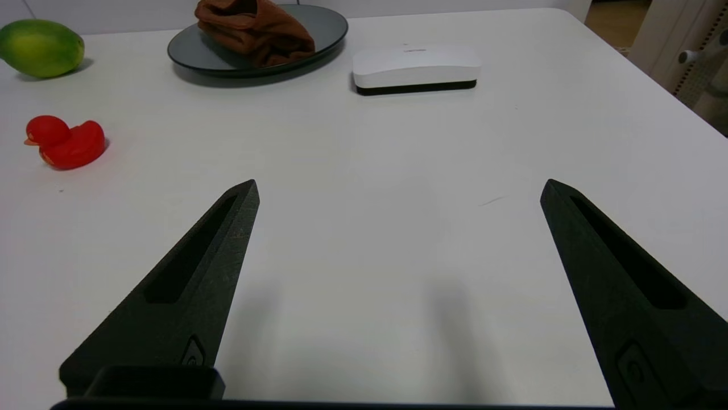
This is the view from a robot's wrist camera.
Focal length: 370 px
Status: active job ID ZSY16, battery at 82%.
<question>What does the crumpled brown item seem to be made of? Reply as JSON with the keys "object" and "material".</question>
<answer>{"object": "crumpled brown item", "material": "fabric"}</answer>
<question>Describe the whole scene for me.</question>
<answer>A white tabletop is seen from between two black gripper fingers. Toward the back are a green fruit, a dark plate with a crumpled brown cloth on it, and a white eraser-like object with a dark base. A small red duck sits on the left side of the table.</answer>
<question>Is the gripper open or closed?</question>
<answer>The gripper is open.</answer>
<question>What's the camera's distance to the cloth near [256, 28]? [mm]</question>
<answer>The cloth near [256, 28] sits about 386mm away.</answer>
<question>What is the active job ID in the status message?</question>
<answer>The active job ID is ZSY16.</answer>
